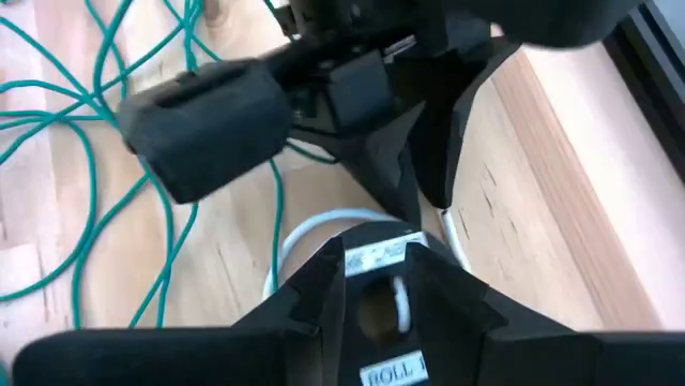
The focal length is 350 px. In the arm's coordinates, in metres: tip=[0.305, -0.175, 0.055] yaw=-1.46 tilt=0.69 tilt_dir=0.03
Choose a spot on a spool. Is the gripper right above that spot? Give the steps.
Spool: at (381, 311)
Where the gripper would land: (368, 263)
Gap right in the picture ≈ 0.005 m
Gap up in the picture ≈ -0.017 m
Picture right, in the arm's axes = (cos(yaw), sin(yaw)) = (cos(-1.46), sin(-1.46)) = (0.111, -0.994)
Picture up, in the arm's axes = (-sin(yaw), cos(yaw)) = (0.994, 0.111)
Move = gap right · picture right + gap up · picture up = 0.005 · (0.111, -0.994) + (-0.017) · (0.994, 0.111) = (-0.016, -0.007) m
New position = tip + move = (0.305, -0.175) + (-0.016, -0.007) = (0.289, -0.182) m
Distance to move = √((-0.016)² + (-0.007)²) = 0.017 m
Lined up (within 0.02 m)? 0.017 < 0.02, so yes
